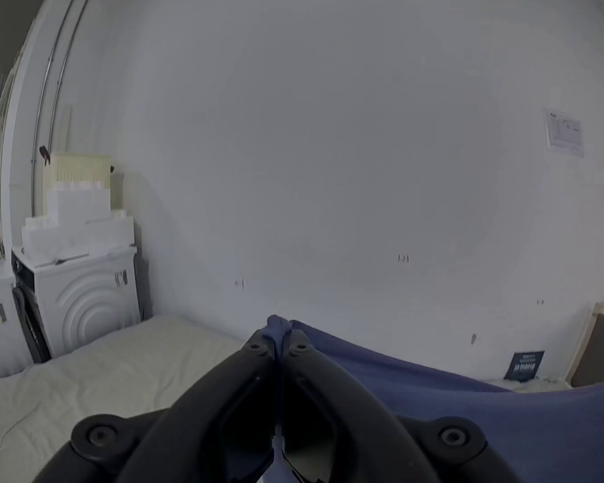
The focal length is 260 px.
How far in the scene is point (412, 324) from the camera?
855 mm

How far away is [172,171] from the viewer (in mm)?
1103

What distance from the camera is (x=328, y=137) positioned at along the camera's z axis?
851 mm

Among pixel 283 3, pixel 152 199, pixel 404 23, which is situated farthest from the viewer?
pixel 152 199

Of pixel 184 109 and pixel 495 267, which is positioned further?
pixel 184 109

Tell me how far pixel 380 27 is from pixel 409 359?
126.8cm

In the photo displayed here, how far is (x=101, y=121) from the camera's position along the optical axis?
4.231ft

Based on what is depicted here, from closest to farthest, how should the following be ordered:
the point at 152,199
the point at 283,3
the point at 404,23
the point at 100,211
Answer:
the point at 404,23 → the point at 283,3 → the point at 100,211 → the point at 152,199

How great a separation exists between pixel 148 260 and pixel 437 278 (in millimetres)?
1400

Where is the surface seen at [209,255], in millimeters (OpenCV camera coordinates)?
(-414, 67, 1097)

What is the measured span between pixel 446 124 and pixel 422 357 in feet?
2.764

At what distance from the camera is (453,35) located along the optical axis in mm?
620

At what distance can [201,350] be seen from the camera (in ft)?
3.054

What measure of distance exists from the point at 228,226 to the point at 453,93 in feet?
3.348

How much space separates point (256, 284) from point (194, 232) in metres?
0.387

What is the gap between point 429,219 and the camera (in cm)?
79.2

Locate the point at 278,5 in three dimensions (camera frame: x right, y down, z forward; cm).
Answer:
(-7.6, -104.0, 79.4)

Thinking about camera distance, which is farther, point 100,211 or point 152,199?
point 152,199

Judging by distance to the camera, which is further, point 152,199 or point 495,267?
point 152,199

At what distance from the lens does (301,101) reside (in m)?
0.856

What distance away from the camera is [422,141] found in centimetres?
75.4

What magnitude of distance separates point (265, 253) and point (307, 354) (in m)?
0.925

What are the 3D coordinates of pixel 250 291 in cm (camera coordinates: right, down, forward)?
(-21.7, 21.4, 105.3)
